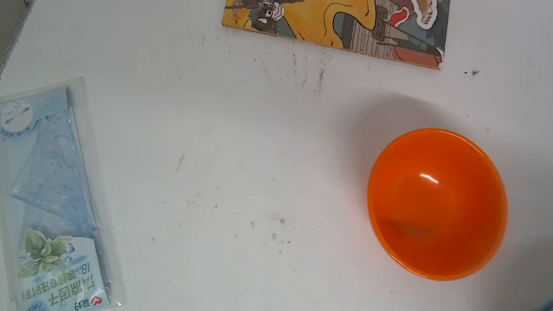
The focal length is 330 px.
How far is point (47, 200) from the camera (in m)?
0.291
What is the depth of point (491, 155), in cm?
32.7
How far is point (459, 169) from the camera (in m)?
0.283
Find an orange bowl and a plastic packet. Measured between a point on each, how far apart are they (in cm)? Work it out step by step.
Orange bowl: at (436, 194), depth ≈ 30.2 cm
Plastic packet: at (61, 263), depth ≈ 27.9 cm
Offset across the image ≈ 33.1 cm
Depth offset = 30.2 - 27.9 = 2.3 cm
Distance = sqrt(offset across the image^2 + depth offset^2) = sqrt(33.1^2 + 2.3^2) = 33.2 cm
